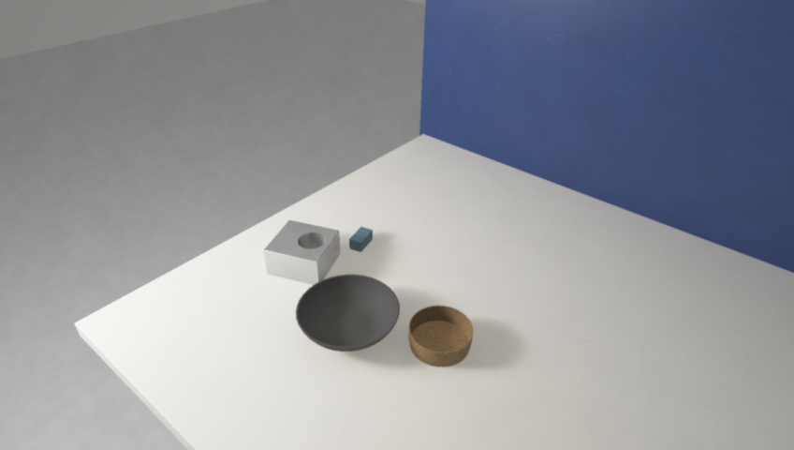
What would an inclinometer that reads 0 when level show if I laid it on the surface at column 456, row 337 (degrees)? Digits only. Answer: 0
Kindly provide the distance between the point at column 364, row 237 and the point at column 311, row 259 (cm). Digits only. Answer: 13.0
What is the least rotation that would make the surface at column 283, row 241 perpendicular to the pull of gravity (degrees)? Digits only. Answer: 0
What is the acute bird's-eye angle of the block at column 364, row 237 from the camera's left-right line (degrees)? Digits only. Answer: 64
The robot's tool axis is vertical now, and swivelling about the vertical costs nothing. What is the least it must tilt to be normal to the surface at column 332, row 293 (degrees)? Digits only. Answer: 46
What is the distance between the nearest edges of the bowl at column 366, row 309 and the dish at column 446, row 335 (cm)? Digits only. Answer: 1.7
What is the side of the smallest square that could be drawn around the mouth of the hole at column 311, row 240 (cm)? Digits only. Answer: 4.6
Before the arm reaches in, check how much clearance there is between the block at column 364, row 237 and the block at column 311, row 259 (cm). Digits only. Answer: 2.1
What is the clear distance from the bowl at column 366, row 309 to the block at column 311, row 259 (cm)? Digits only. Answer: 3.0
